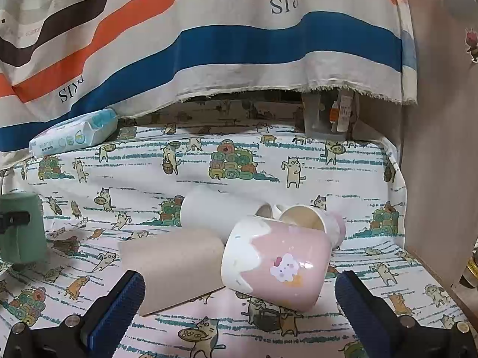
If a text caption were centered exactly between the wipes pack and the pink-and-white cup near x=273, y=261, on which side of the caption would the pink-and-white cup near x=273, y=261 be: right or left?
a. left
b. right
b
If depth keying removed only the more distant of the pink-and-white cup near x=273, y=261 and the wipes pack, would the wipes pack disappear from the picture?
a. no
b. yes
b
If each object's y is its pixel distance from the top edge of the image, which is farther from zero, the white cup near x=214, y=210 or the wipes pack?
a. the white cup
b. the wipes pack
a
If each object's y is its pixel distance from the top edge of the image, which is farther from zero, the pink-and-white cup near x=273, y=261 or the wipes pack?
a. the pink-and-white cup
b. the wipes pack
a
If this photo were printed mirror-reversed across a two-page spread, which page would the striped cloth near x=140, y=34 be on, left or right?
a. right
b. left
a
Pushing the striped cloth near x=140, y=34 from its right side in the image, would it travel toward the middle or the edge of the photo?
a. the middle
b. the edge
b
